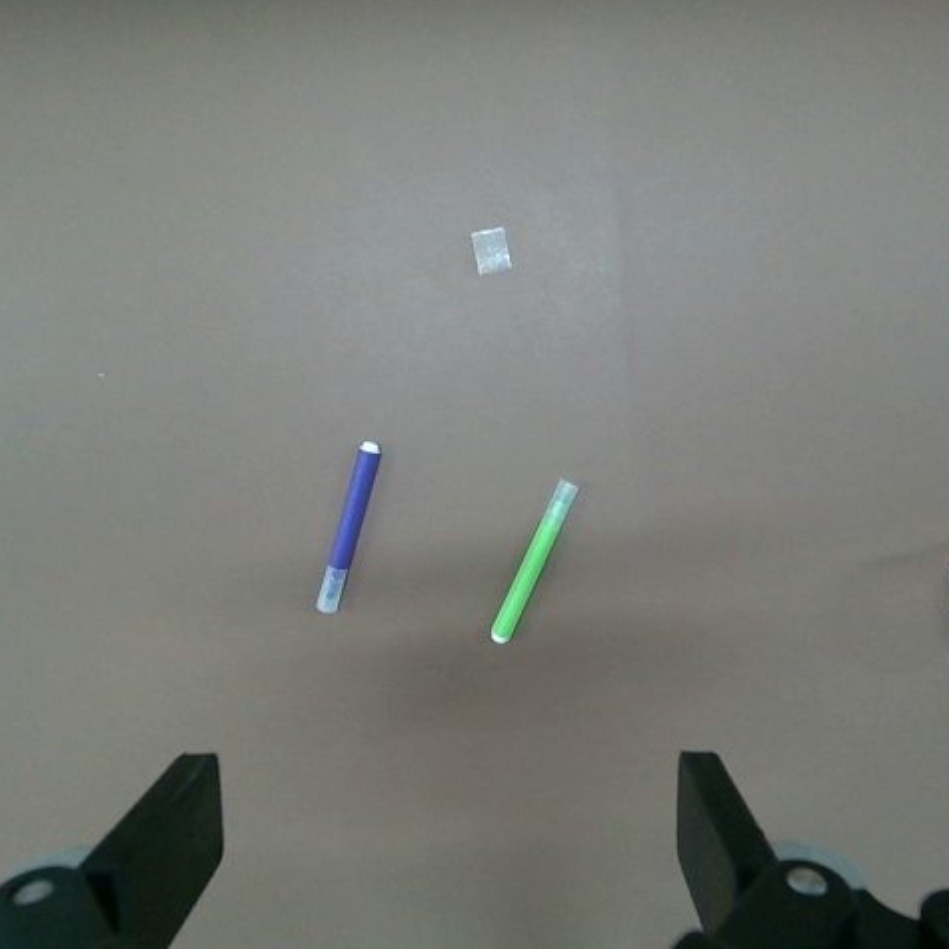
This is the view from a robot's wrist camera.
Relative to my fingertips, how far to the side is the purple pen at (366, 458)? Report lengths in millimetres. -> That's 88 mm left.
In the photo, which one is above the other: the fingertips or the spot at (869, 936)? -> The fingertips appear above the spot at (869, 936) in the photo.
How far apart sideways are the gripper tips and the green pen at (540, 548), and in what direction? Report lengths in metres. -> Maybe 0.040 m right.
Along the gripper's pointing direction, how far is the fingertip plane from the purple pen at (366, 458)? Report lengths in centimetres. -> 41.0 cm ahead.
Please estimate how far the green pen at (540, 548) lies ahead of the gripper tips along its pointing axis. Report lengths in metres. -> It's 0.407 m.
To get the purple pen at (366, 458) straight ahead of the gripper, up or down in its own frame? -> It's up in the gripper's frame.
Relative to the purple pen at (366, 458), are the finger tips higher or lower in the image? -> In the image, the finger tips appear lower than the purple pen at (366, 458).
